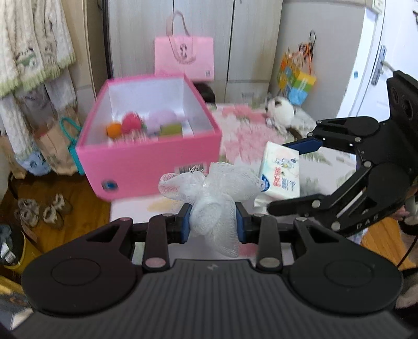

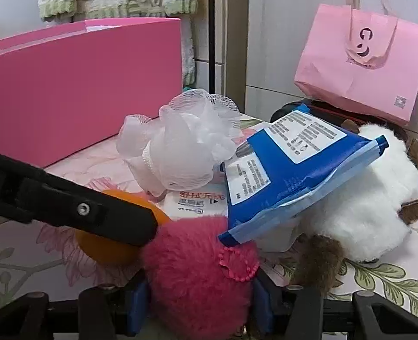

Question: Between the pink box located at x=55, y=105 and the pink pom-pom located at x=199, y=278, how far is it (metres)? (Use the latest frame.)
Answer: 0.212 meters

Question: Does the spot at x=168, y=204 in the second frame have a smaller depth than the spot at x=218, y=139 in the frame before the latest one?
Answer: yes

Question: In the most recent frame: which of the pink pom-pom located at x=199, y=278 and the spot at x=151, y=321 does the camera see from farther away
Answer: the spot at x=151, y=321

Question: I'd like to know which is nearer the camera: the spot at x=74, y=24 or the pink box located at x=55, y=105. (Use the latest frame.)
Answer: the pink box located at x=55, y=105

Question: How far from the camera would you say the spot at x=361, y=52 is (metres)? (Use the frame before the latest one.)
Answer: 0.550 meters

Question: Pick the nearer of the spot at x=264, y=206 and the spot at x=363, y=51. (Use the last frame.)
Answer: the spot at x=264, y=206

